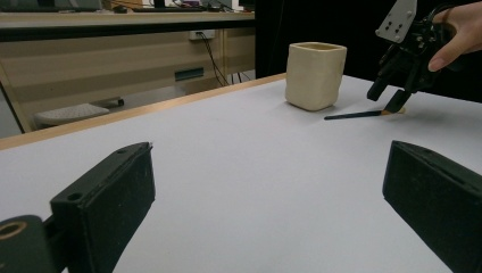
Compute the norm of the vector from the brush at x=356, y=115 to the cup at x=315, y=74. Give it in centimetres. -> 10.4 centimetres
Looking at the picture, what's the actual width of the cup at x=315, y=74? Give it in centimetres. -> 9.9 centimetres
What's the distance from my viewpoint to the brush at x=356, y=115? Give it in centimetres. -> 42.8 centimetres
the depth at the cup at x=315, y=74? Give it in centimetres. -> 40.9 centimetres
